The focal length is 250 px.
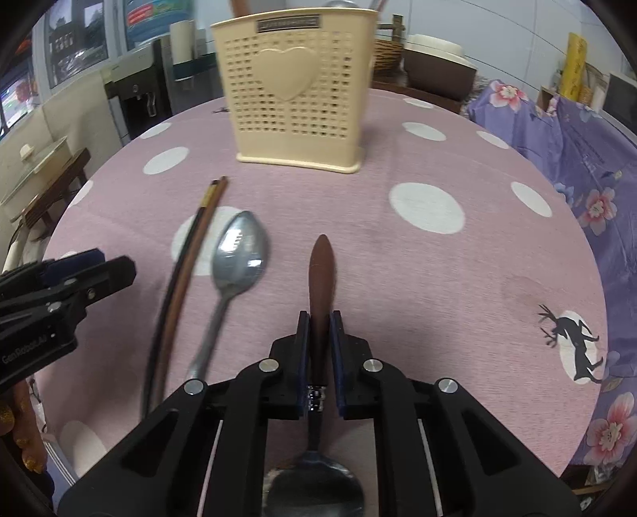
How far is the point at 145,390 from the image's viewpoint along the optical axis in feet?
0.321

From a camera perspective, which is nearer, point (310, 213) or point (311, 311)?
point (311, 311)

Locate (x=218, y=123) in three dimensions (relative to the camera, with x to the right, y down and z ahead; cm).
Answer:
(-16.5, -21.8, 33.5)

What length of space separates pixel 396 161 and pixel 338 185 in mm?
85

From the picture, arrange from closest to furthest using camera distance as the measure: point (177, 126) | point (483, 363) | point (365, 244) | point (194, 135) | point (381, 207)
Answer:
point (483, 363) < point (365, 244) < point (381, 207) < point (194, 135) < point (177, 126)

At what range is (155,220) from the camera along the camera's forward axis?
0.186 m

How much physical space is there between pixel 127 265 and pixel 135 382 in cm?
7.1

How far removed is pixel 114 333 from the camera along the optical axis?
118 mm

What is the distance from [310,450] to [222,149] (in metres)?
0.310

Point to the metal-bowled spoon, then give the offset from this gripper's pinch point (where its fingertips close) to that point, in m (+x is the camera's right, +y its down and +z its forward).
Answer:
[320, 274], offset (0.000, -0.026, 0.014)

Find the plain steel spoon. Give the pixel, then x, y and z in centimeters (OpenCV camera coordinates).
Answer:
(235, 271), at (-4.9, 0.8, 13.7)

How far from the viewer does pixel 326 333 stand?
121 mm

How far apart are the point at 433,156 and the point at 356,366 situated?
27.4 centimetres

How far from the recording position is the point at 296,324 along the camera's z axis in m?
0.131

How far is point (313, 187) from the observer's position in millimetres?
210

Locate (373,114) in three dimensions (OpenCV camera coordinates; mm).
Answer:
(91, -237, 352)

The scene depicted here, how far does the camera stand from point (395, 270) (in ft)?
0.507

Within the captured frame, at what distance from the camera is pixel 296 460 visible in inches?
3.30

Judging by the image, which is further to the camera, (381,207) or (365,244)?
(381,207)
